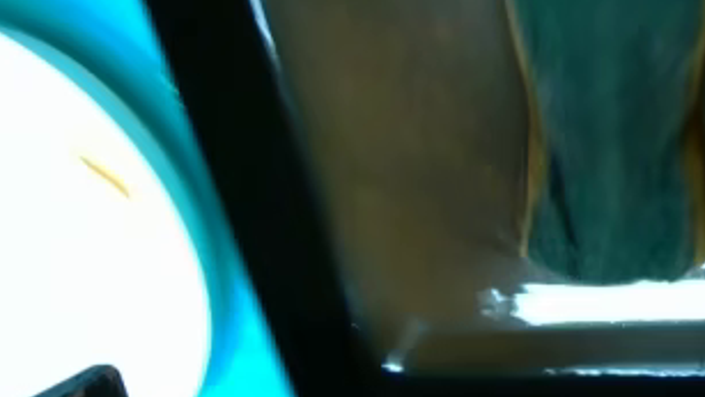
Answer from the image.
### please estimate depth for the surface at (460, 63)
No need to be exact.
0.22 m.

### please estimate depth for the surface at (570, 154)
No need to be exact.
0.19 m.

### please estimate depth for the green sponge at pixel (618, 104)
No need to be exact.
0.17 m.

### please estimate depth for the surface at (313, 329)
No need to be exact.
0.27 m.

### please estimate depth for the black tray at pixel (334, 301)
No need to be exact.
0.27 m.

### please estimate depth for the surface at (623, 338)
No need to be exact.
0.23 m.

